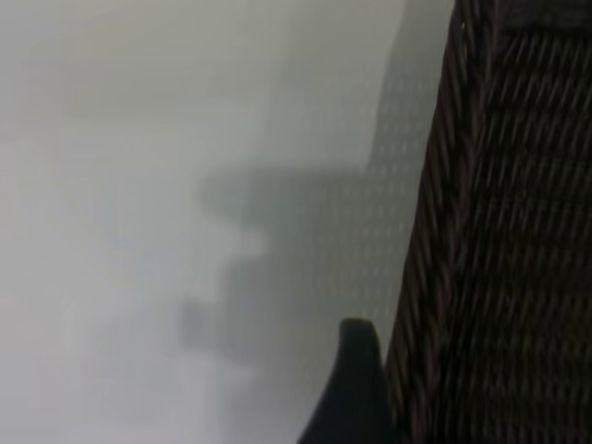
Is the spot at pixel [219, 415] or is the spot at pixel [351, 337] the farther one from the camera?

the spot at pixel [219, 415]

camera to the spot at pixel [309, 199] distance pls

304 millimeters

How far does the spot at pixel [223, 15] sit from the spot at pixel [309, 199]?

109 millimeters

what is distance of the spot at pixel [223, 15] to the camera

307 millimeters

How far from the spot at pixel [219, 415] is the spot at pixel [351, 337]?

211 millimeters

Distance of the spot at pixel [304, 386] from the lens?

303 millimeters

